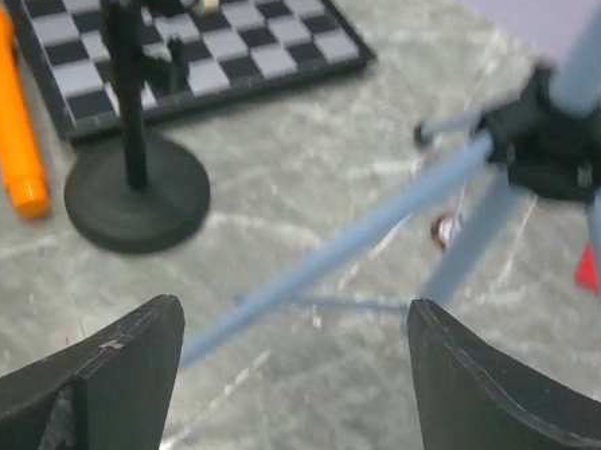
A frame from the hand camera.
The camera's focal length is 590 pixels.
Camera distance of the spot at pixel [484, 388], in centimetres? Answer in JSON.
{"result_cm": 8.5}
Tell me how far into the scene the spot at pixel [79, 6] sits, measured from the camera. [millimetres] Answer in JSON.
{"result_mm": 579}
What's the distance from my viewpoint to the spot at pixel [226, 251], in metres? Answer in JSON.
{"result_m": 0.467}
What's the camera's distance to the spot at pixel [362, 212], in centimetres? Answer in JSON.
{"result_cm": 50.8}
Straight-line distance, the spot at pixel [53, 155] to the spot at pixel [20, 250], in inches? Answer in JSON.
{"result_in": 3.7}
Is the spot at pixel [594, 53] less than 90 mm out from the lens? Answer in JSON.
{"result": false}
